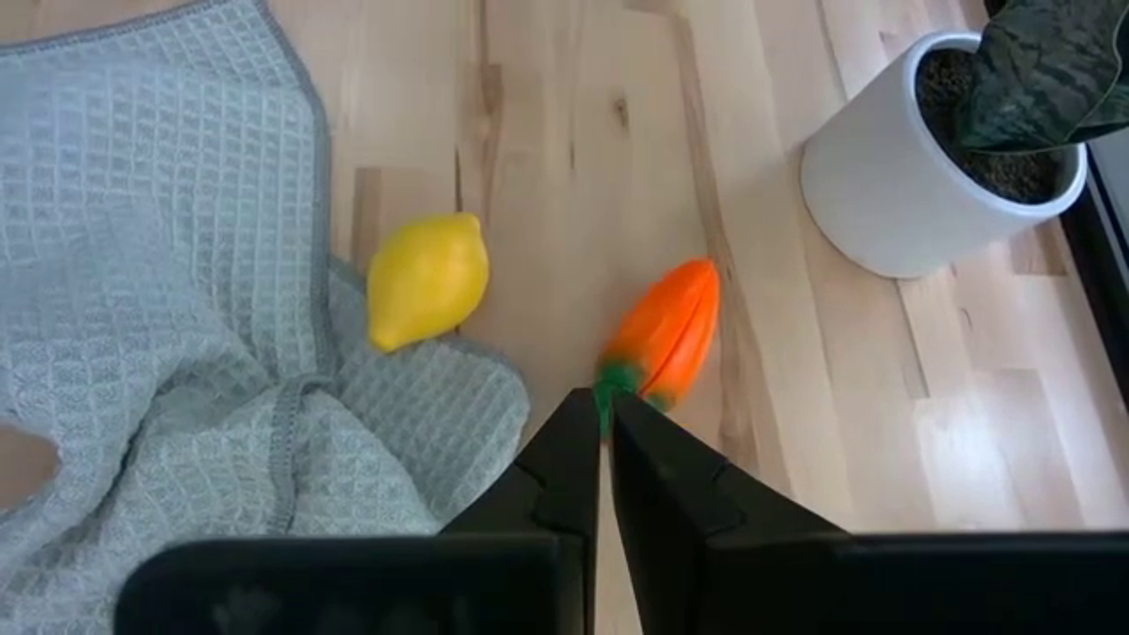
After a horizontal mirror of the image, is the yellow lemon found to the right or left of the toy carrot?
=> right
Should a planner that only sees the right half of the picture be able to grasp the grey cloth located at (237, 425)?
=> no
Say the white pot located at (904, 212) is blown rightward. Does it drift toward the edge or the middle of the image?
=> the edge
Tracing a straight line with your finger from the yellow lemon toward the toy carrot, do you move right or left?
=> right
